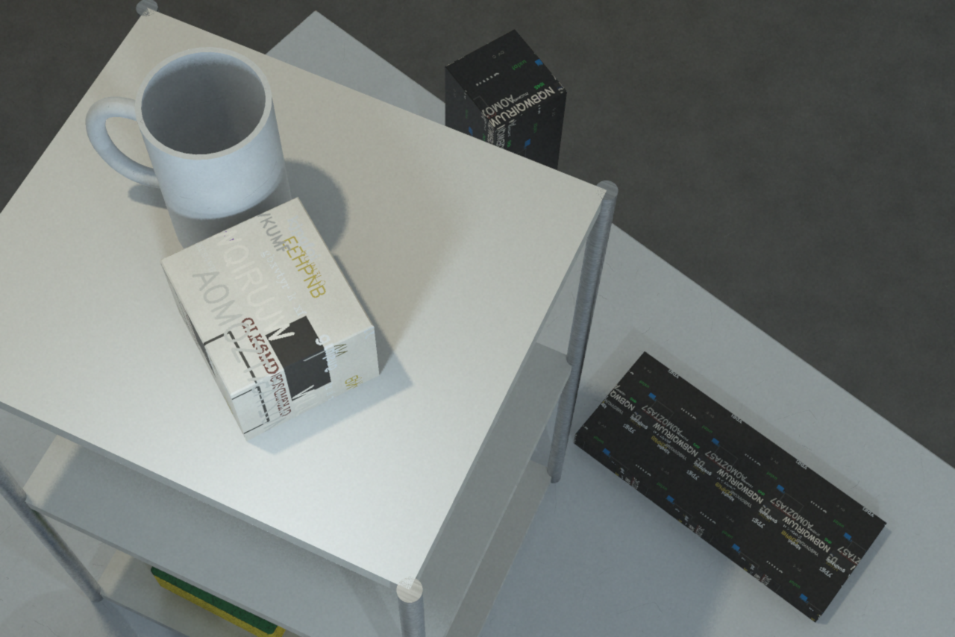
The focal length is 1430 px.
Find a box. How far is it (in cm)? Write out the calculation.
Pixel: (730, 485)
Edge pixels: (605, 397), (851, 572)
Apparent size = sqrt((851 - 605)**2 + (572 - 397)**2) = 302 px
Real size ~ 24.4 cm
Distance from the camera = focal length * real size / apparent size = 1430 * 24.4 / 302 = 115.5 cm
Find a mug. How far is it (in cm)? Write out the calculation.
Pixel: (201, 121)
Edge pixels: (157, 64), (232, 227)
Apparent size = sqrt((232 - 157)**2 + (227 - 64)**2) = 179 px
Real size ~ 8.8 cm
Distance from the camera = focal length * real size / apparent size = 1430 * 8.8 / 179 = 70.3 cm
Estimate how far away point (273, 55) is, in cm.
139.4
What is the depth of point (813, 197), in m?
2.065
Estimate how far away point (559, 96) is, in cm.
114.1
